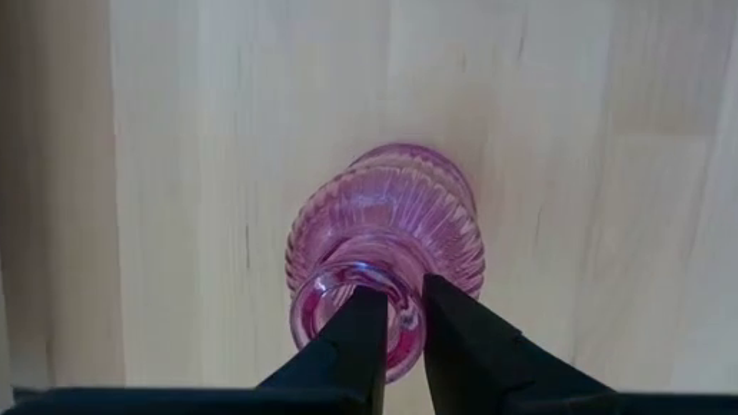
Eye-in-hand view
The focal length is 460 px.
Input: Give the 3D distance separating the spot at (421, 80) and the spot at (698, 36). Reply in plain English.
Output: Close to 113 mm.
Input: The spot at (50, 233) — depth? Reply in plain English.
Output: 246 mm from the camera.
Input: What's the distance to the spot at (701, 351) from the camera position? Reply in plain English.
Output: Estimated at 212 mm.
